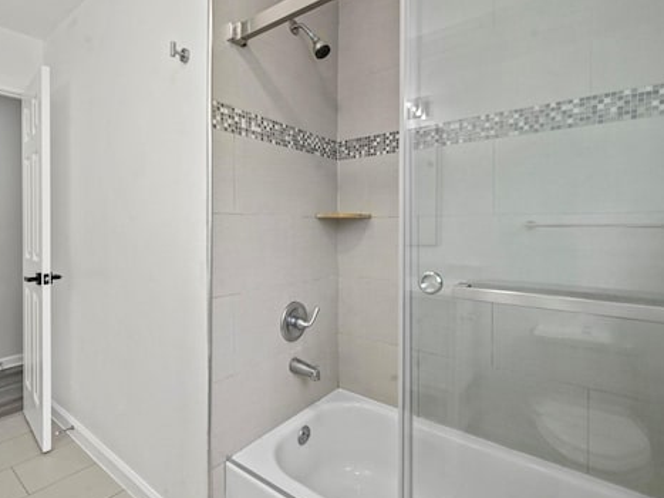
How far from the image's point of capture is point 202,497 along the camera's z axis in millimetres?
1344

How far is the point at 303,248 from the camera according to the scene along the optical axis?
171 cm

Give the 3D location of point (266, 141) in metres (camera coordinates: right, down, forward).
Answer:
(-0.28, -0.45, 1.48)

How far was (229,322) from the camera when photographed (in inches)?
53.6

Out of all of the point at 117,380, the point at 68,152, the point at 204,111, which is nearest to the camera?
the point at 204,111

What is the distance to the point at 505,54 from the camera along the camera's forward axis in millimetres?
1142

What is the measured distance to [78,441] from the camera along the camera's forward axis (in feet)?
6.29

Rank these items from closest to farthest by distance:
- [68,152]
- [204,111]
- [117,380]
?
[204,111] < [117,380] < [68,152]

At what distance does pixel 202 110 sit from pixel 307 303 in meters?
0.97

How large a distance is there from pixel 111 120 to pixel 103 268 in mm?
732

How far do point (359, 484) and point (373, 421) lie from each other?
26 cm

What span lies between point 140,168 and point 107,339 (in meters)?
0.87

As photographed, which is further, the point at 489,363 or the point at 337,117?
the point at 337,117

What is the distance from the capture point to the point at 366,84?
1832 millimetres

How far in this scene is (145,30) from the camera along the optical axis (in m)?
1.48

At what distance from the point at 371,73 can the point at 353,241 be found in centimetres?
85

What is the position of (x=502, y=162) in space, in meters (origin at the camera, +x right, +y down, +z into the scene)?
(0.53, -0.27, 1.18)

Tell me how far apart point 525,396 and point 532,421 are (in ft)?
0.27

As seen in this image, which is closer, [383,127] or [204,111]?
[204,111]

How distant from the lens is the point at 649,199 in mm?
1037

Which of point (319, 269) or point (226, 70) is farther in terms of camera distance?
point (319, 269)

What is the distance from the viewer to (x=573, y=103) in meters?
1.10

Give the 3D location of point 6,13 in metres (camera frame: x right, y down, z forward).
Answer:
(-1.87, -1.35, 1.91)
